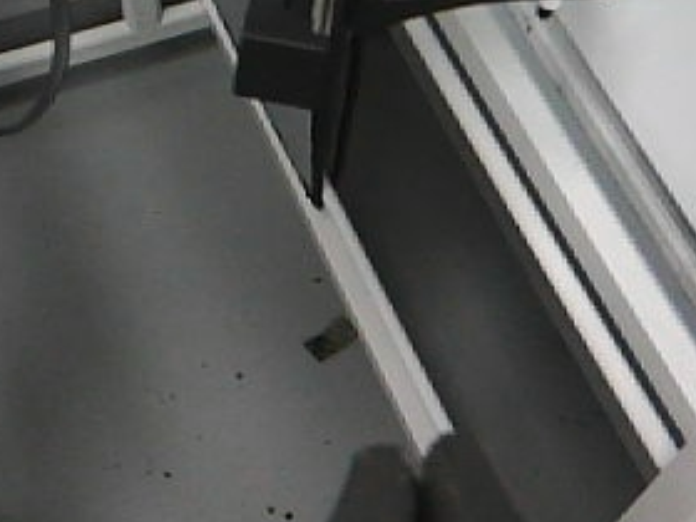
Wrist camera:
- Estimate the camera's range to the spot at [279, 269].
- 130 centimetres.
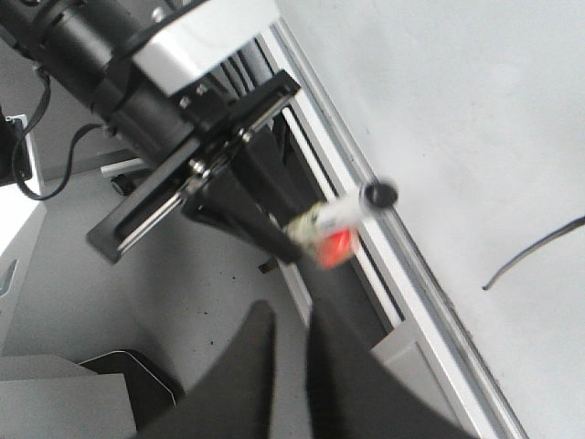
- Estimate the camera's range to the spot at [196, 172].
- 23 centimetres.
